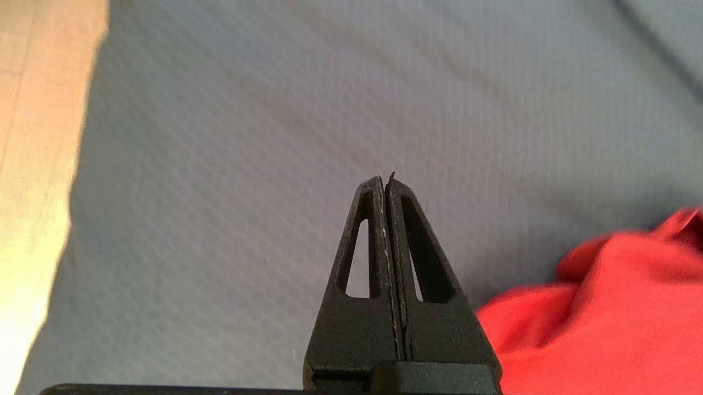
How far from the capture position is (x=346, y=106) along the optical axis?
0.205m

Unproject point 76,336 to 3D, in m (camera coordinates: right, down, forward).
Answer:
(-0.148, 0.072, 0.191)

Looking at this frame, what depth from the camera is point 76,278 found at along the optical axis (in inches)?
7.60

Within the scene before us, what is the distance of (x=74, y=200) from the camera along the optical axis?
19.9cm

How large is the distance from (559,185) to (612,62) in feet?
0.297

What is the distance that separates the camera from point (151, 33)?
7.95 inches

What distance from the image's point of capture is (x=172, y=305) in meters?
0.188

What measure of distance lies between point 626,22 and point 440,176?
0.546 feet

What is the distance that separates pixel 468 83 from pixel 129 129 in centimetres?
19.7

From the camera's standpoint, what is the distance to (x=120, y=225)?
0.632 feet

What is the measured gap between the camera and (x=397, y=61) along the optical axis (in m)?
0.212

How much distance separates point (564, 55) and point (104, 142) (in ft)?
0.917

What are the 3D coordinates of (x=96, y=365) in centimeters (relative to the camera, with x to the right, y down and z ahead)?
(-13.5, 8.7, 18.9)

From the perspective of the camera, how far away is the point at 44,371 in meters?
0.195

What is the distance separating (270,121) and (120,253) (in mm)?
108

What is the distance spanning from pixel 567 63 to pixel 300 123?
0.170m

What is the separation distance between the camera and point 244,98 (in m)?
0.200

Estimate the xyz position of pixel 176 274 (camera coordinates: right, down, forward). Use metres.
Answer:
(-0.092, 0.038, 0.189)
